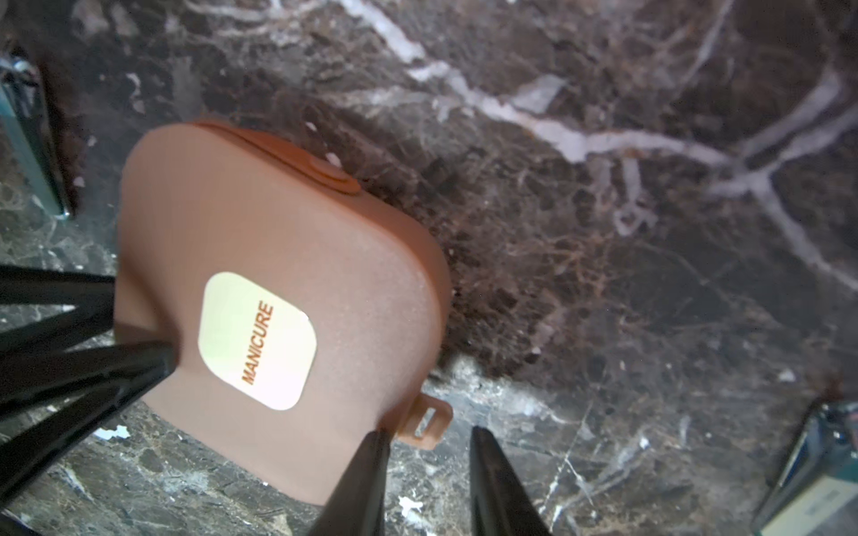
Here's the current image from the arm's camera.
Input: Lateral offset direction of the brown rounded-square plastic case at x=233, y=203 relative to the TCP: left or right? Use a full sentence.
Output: Relative to the gripper, the brown rounded-square plastic case is on the left.
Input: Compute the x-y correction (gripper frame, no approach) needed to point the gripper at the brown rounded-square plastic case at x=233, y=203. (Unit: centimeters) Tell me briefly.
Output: Move 5.4 centimeters to the left and 6.7 centimeters up.
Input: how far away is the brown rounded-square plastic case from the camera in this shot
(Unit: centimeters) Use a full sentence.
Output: In camera coordinates, the brown rounded-square plastic case has a depth of 8.4 centimeters.
